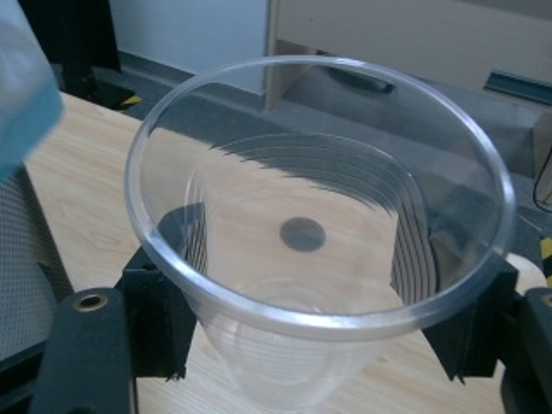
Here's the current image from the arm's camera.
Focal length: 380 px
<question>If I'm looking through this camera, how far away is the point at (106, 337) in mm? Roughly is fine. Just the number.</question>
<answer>61</answer>
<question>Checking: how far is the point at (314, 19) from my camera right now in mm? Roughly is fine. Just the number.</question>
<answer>1366</answer>
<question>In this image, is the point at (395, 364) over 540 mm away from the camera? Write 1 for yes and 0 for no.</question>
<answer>0</answer>
